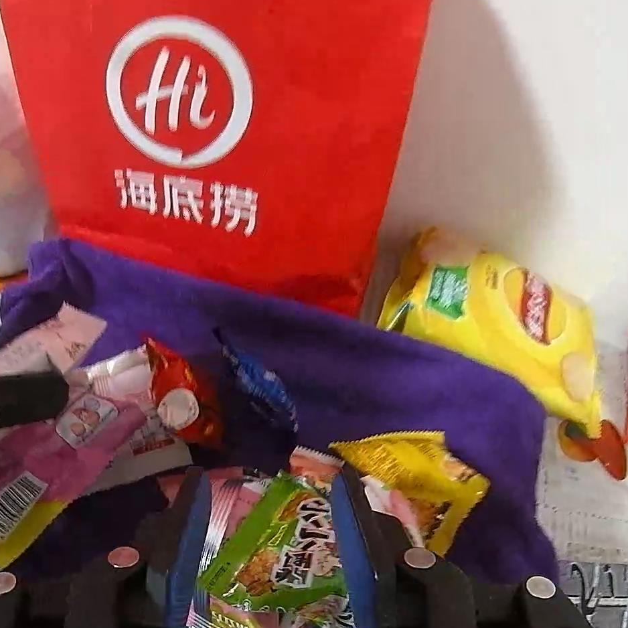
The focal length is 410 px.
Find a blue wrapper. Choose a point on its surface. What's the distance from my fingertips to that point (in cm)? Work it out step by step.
Where the fingertips would meet: at (275, 488), depth ≈ 12.9 cm
Blue wrapper: at (264, 391), depth ≈ 22.3 cm
Ahead = object depth − fingertip depth = 22.3 − 12.9 = 9.4 cm
Right of the fingertips ≈ -0.5 cm
Down from the fingertips ≈ -2.7 cm
Distance = √(ahead² + right² + down²) = √(9.4² + (-0.5)² + (-2.7)²) = 9.8 cm
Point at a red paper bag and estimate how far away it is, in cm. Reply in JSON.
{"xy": [216, 80], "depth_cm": 15.5}
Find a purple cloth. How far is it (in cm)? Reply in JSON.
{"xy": [354, 379], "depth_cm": 24.0}
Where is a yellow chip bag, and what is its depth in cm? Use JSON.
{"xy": [454, 294], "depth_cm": 24.7}
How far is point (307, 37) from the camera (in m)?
0.126
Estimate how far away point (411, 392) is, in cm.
23.3
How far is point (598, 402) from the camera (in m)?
0.236
